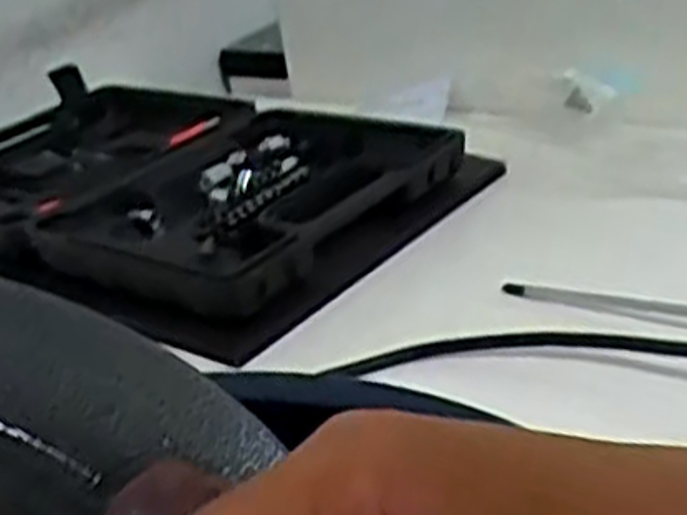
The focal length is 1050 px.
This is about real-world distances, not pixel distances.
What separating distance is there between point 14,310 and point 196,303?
0.244 m

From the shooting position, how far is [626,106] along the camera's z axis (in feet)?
2.256

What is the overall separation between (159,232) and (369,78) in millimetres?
275

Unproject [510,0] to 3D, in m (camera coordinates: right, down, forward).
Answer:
(0.122, -0.186, 0.763)

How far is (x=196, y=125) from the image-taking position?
0.724m

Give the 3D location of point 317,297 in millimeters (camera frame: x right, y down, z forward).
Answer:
(-14, 20, 543)

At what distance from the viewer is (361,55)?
0.803 m

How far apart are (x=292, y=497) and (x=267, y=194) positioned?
1.421ft

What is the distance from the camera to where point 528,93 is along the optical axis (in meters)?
0.711

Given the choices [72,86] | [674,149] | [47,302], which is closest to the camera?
[47,302]

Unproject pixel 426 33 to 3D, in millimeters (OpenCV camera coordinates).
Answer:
(58, -158, 742)

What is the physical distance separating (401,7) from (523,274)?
0.681 ft

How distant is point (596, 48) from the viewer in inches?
27.59

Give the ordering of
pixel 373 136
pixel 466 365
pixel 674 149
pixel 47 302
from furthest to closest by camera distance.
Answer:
pixel 373 136, pixel 674 149, pixel 466 365, pixel 47 302

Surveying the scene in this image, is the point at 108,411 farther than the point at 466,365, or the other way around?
the point at 466,365

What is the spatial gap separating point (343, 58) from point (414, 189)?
25.6 centimetres

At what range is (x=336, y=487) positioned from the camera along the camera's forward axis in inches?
6.50

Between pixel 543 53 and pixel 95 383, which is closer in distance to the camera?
pixel 95 383

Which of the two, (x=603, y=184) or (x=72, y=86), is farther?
(x=72, y=86)

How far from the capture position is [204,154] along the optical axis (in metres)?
0.686

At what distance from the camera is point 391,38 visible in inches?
30.28

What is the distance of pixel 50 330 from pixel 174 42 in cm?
68.9

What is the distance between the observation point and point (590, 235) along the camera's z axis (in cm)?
66.9
